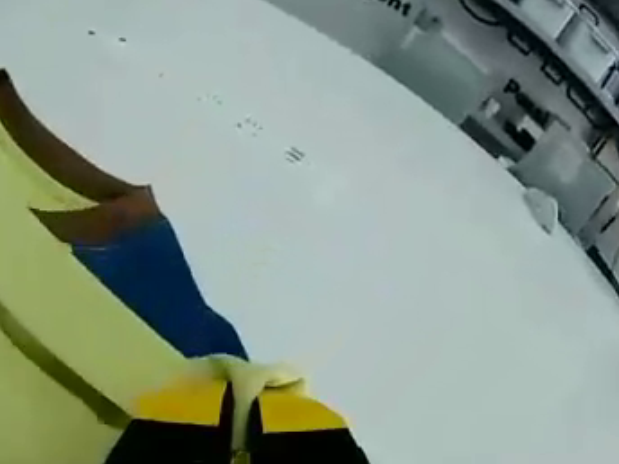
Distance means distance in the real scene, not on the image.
Q: Any idea how far the spot at (47, 414) is from the spot at (114, 340)? A rough figure will do. Tell me briefly.
A: Roughly 4 centimetres in a straight line.
Q: Any idea how far the spot at (153, 60) is from the spot at (398, 414)? A rough figure will do. Tell me briefly.
A: Roughly 33 centimetres in a straight line.
Q: Any idea how far the spot at (378, 54) is from the spot at (405, 74)? A rough figure will do. Tell me briefly.
A: Roughly 79 centimetres in a straight line.
Q: depth from camera for the spot at (153, 60)
A rough figure will do. Tell me briefly.
A: It's about 30 centimetres away.
Q: Out of the spot at (301, 423) and the spot at (405, 74), which is closer in? Tell me briefly.
A: The spot at (301, 423), it seems.
